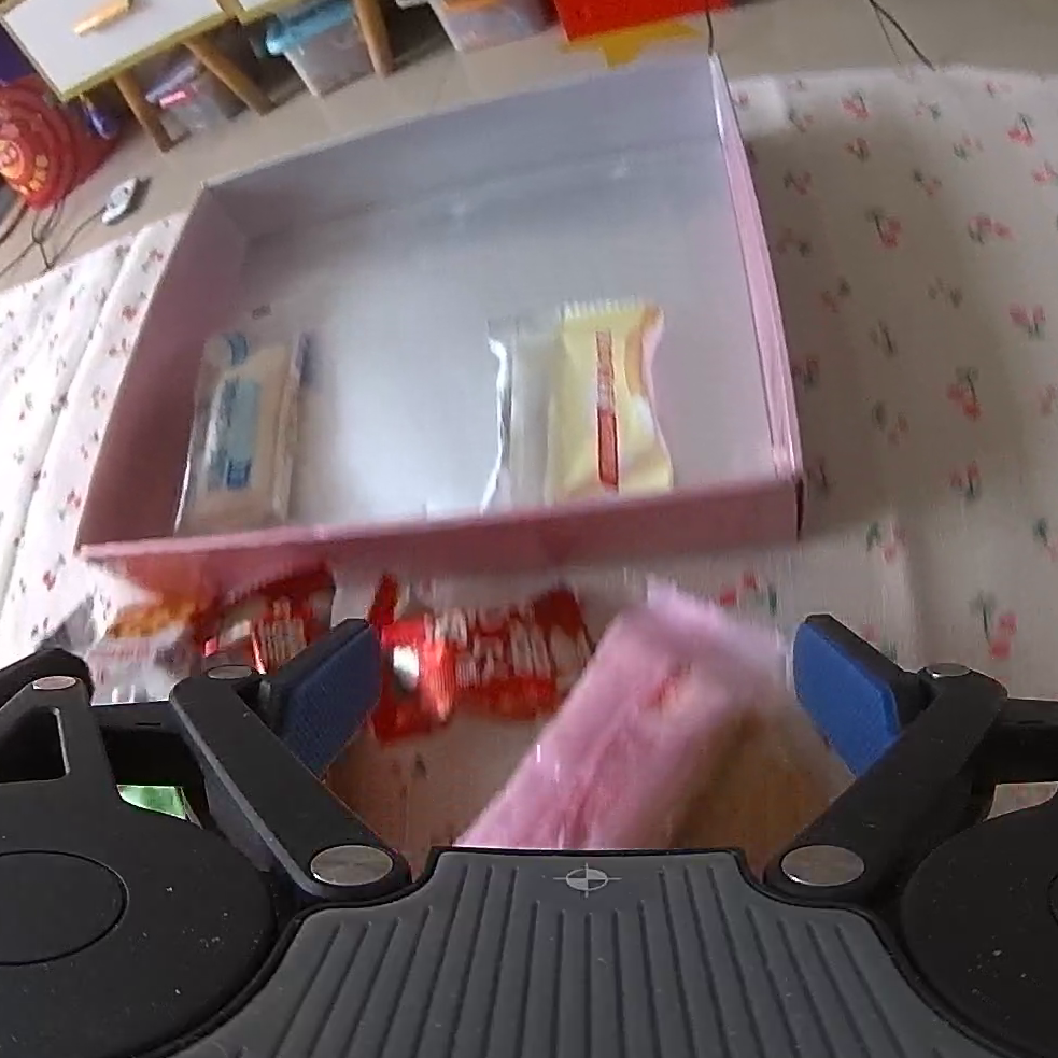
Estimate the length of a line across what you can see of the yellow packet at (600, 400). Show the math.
Actual size ≈ 3.4 cm
Edge pixels: (548, 404), (652, 398)
Size in pixels = √((652 - 548)² + (404 - 398)²) = 104 px
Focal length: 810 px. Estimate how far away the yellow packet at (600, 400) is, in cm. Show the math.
Distance = focal length · actual size / size in pixels = 810 · 3.4 / 104 = 26.5 cm
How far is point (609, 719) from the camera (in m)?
0.18
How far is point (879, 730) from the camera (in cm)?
9.4
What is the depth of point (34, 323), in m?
0.43
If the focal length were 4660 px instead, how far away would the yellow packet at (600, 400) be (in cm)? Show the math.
Distance = focal length · actual size / size in pixels = 4660 · 3.4 / 104 = 152.3 cm
